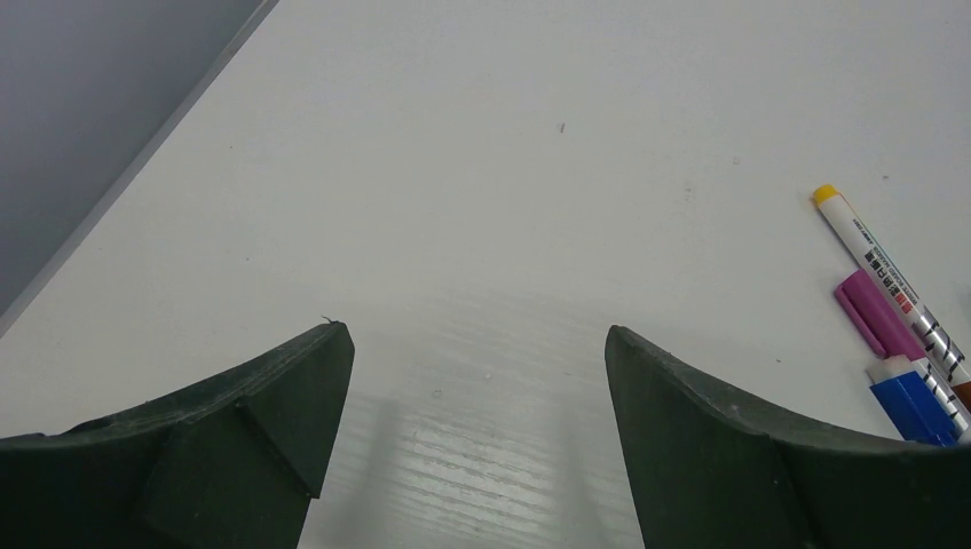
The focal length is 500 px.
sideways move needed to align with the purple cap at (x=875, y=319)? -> 16.3 centimeters right
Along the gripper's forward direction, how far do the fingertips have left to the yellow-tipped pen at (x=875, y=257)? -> 6.5 centimeters
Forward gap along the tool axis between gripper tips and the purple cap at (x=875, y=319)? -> 3.6 centimeters
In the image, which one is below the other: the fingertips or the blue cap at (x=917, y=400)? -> The blue cap at (x=917, y=400)
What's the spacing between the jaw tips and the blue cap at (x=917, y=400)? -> 17.1 centimeters
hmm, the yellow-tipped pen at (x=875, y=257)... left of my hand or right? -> Right
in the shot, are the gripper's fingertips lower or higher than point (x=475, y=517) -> Higher
